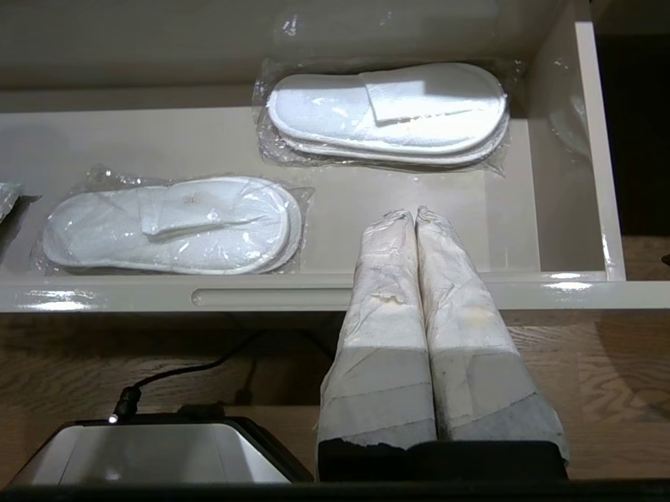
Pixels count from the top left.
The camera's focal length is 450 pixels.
<question>How far does the spot at pixel <257, 436> lie from the point of view of this shot? Use millimetres.</question>
<answer>636 mm</answer>
<question>Is the spot at pixel <185, 44> less than 310 mm away from where the picture was taken? Write 1 for yes and 0 for no.</question>
<answer>0</answer>
<question>How far is the spot at pixel <160, 400> from where the picture was taken? Use millimetres.</question>
<answer>886 mm</answer>
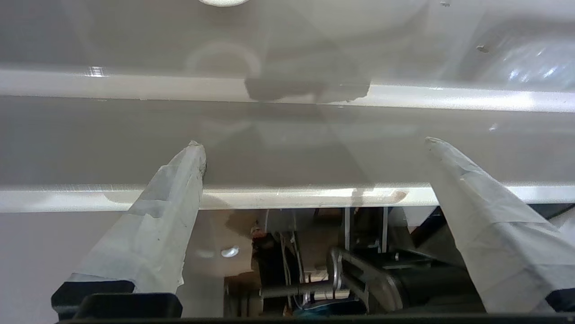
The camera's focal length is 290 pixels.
<question>How far does the spot at pixel <435, 288> lie from the point of view of this shot? Use millimetres.</question>
<answer>439 mm</answer>
<question>Is the spot at pixel <372, 283> less than 700 mm away from where the picture was taken? Write 1 for yes and 0 for no.</question>
<answer>1</answer>
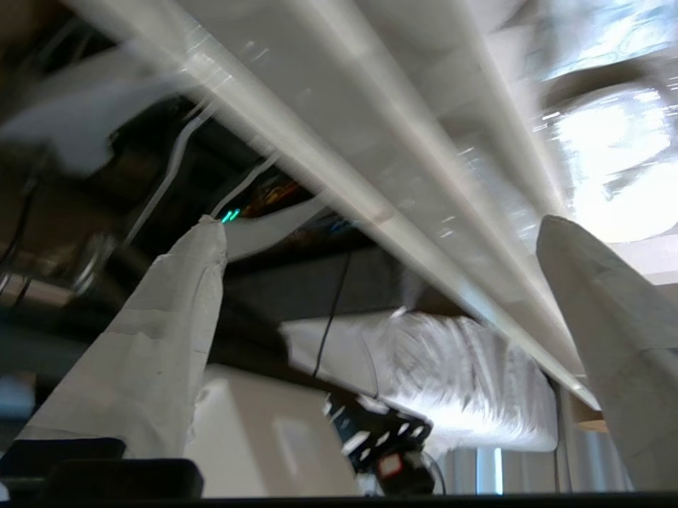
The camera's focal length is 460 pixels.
<question>How far does the spot at pixel <590, 95> lie from the point of view of this shot? Use millimetres.</question>
<answer>400 mm</answer>
<question>Is the spot at pixel <399, 190> less than 400 mm away from where the picture was taken? Write 1 for yes and 0 for no.</question>
<answer>1</answer>
